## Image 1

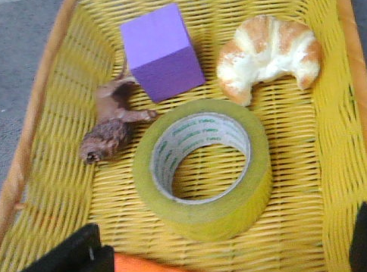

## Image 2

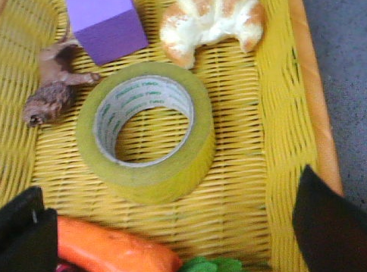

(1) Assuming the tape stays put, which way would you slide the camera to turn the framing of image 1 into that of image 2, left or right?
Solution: right
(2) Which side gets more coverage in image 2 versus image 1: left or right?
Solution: right
